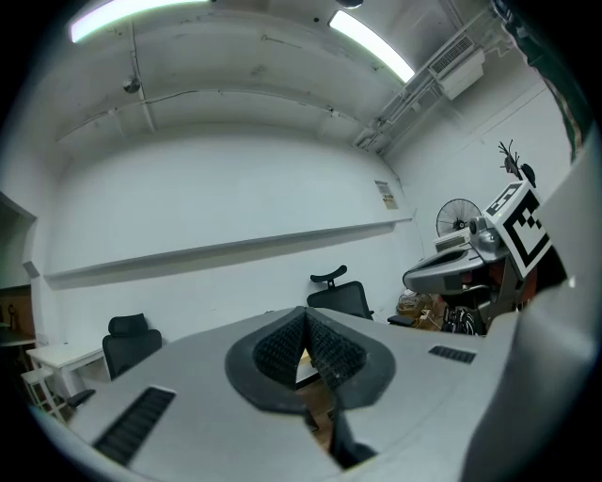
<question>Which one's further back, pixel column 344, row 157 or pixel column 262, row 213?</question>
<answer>pixel column 344, row 157</answer>
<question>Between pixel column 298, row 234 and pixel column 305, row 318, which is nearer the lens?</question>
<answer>pixel column 305, row 318</answer>
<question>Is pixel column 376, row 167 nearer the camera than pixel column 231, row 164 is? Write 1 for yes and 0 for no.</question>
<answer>0</answer>
